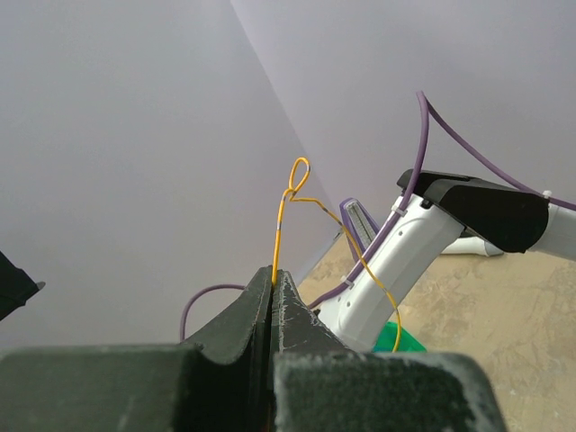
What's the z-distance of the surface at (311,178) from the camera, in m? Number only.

1.147

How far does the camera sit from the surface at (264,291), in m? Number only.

0.114

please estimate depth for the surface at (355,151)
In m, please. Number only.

1.020

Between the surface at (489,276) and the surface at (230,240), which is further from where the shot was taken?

surface at (230,240)

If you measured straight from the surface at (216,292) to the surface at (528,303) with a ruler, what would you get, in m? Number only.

0.670

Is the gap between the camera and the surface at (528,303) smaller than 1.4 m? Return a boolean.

true

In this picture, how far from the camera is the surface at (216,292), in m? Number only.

0.886

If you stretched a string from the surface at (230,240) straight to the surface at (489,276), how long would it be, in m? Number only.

0.607

